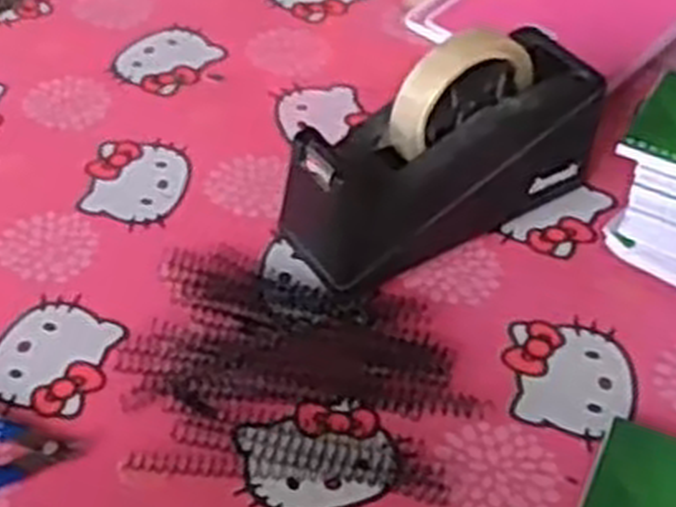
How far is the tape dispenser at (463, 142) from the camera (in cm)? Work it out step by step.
Opposite edges: (280, 237), (596, 71)
Physical span: about 22.0 cm
Apparent span = sqrt((596 - 280)^2 + (237 - 71)^2) = 357 px
Focal length: about 1120 px
Distance from the camera = focal length * physical span / apparent span = 1120 * 22.0 / 357 = 69.0 cm
